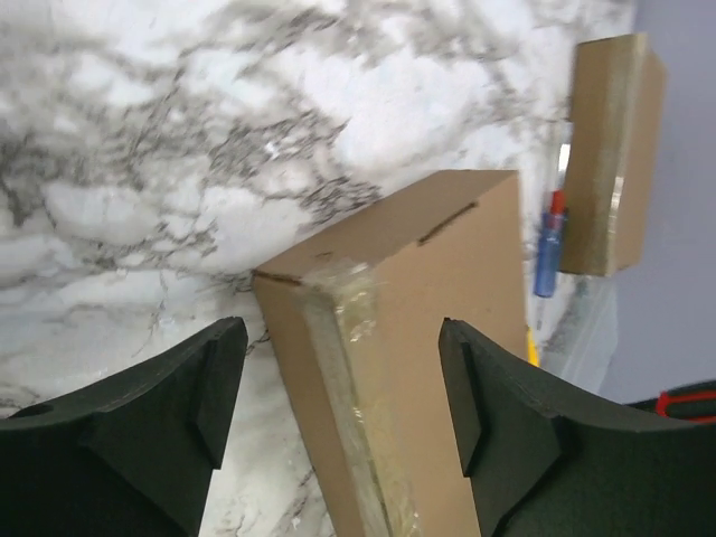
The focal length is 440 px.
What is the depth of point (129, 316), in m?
0.180
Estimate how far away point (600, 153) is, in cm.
48.8
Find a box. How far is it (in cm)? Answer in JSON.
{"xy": [620, 77], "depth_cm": 46.8}
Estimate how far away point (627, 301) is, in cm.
71.0
